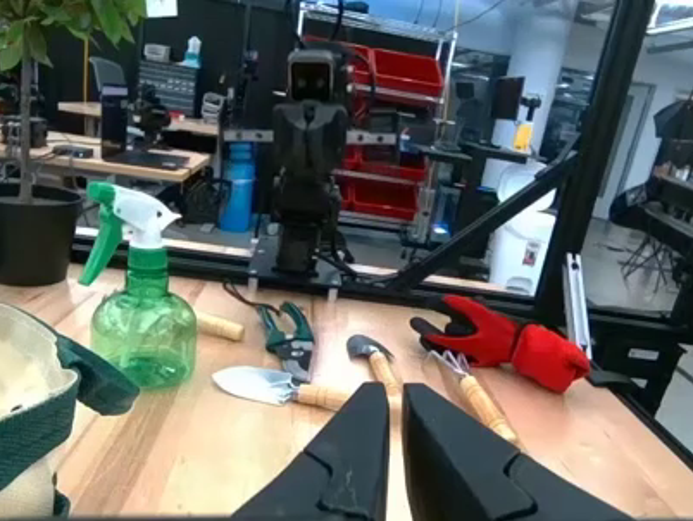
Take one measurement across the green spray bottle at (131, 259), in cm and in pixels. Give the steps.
Real size ~ 16.6 cm
Edge pixels: (120, 187), (152, 386)
Size in the image = sqrt((152 - 120)**2 + (386 - 187)**2) = 202 px
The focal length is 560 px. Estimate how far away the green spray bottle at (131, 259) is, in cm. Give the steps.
Depth = focal length * real size / size in the image = 560 * 16.6 / 202 = 46.0 cm
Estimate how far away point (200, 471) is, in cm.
37.7
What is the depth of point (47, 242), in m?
0.623
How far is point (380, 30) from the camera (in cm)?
472.8
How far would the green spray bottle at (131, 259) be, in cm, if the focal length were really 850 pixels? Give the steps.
Depth = focal length * real size / size in the image = 850 * 16.6 / 202 = 69.9 cm
